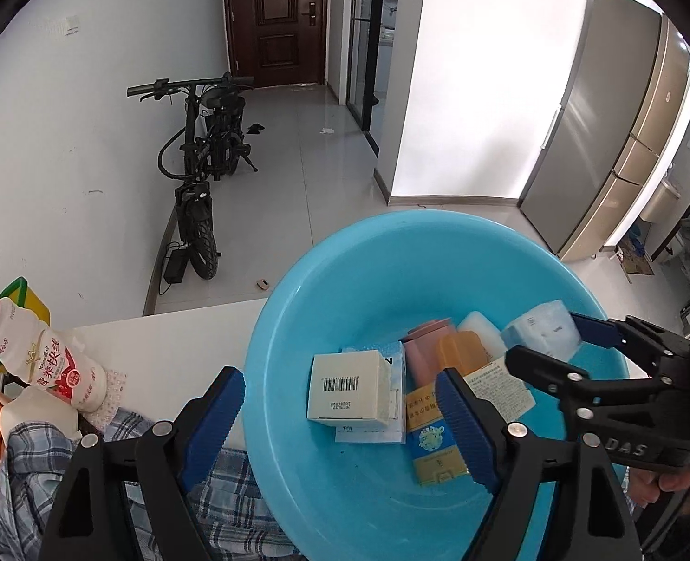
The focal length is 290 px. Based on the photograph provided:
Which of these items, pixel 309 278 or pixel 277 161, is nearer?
pixel 309 278

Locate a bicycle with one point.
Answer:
(201, 174)

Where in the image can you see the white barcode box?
[352, 388]

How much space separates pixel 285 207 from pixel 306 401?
1471mm

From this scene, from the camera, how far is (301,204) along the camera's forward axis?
5.121 feet

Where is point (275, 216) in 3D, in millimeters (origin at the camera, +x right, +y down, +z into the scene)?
(-375, -349, 1493)

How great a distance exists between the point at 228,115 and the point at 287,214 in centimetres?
68.0

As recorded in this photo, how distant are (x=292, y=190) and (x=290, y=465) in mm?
1678

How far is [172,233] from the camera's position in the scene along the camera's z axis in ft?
4.60

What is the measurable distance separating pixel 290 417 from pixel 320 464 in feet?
0.15

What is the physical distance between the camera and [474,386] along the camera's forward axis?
20.1cm

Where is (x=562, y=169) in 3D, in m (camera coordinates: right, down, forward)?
(1.254, -0.658, 1.197)

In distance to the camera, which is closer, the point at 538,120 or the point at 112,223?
the point at 112,223

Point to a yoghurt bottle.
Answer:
(38,351)

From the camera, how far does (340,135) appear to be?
2152mm

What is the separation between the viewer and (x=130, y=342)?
0.27 metres

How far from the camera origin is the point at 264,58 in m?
2.68

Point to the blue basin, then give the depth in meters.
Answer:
(322,485), 0.141 meters

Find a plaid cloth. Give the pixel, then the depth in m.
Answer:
(229,504), 0.176 m

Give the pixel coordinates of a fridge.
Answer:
[619, 133]

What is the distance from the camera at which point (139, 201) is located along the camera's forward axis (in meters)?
1.03

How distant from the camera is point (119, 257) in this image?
34.14 inches

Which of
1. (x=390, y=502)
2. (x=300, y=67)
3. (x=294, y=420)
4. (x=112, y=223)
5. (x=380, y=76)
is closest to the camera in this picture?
(x=294, y=420)
